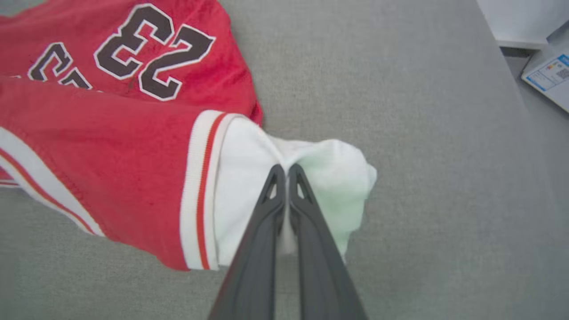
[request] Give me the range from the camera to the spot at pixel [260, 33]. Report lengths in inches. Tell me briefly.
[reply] Around 9.7 in.
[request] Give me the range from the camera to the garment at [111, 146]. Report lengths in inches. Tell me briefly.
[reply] Around 5.0 in.
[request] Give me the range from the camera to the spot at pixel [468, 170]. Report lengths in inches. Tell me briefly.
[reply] Around 8.1 in.
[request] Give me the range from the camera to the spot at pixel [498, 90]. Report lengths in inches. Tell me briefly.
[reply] Around 9.3 in.
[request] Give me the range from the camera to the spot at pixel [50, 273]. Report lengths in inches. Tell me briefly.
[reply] Around 6.9 in.
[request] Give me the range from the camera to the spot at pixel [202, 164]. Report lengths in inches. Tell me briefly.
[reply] Around 4.5 in.
